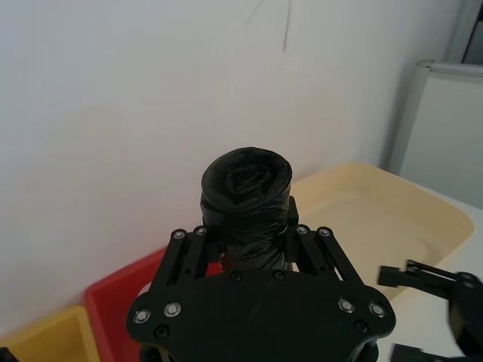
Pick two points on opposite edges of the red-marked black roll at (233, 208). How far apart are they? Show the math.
Physical size ~ 4.4 cm
Endpoints: (201, 207), (287, 210)
Apparent size = sqrt((287 - 201)**2 + (210 - 207)**2) = 86 px
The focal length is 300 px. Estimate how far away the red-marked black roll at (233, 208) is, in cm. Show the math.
Depth = focal length * physical size / apparent size = 300 * 4.4 / 86 = 15.3 cm
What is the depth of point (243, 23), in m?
0.369
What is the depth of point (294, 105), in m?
0.502
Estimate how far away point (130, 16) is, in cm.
28.9
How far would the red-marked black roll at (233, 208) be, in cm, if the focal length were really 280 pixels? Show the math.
Depth = focal length * physical size / apparent size = 280 * 4.4 / 86 = 14.3 cm
